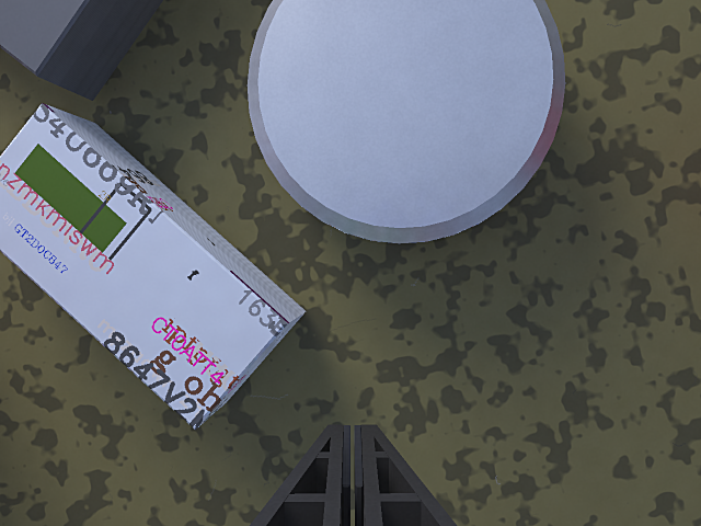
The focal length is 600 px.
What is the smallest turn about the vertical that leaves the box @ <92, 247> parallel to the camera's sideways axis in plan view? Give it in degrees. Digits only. 41
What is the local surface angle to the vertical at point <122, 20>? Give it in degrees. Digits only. 0
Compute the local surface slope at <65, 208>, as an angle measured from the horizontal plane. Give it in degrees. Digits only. 0
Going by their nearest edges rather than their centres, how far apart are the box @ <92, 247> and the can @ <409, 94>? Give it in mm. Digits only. 27
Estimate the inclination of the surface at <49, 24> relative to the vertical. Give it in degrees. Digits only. 90
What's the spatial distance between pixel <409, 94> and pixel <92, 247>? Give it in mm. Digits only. 98
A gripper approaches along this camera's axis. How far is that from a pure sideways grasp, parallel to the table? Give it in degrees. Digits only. 84
